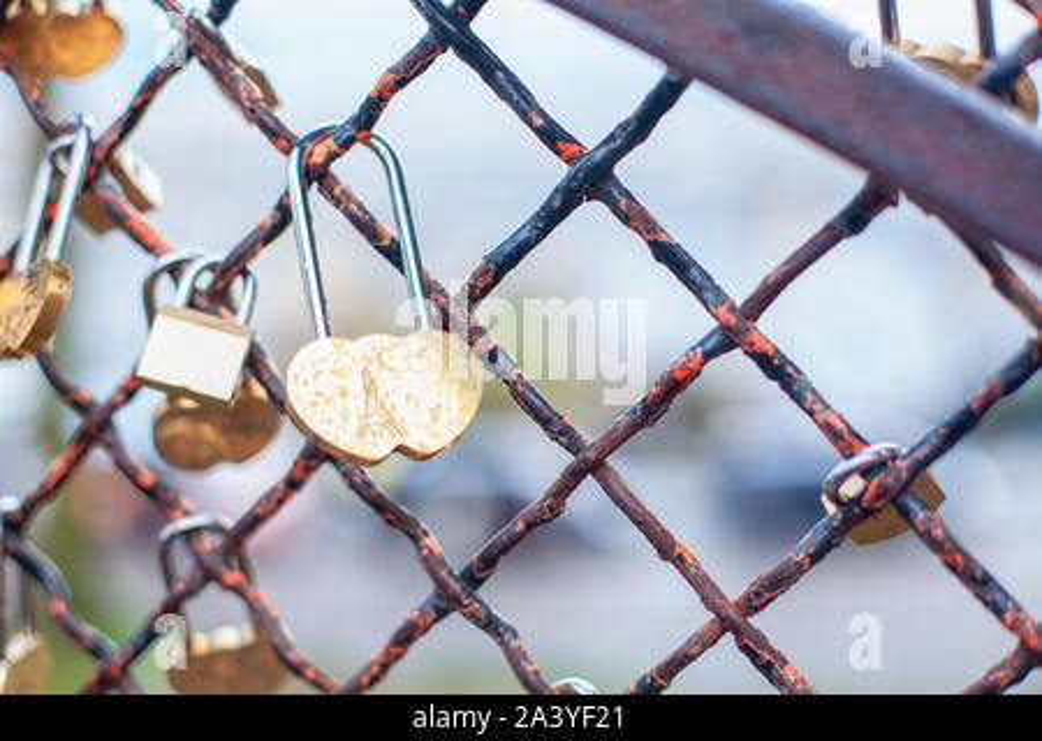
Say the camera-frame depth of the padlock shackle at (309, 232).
45.3 cm

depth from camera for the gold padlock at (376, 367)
43.0 cm

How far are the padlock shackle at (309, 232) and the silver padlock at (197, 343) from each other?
5.7 cm

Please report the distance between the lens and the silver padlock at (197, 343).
48.0 cm

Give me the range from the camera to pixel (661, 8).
35.9 cm

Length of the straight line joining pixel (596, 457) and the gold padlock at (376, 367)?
6.9 cm

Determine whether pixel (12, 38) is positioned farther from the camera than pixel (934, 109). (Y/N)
Y

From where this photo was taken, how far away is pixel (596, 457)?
44.5 cm

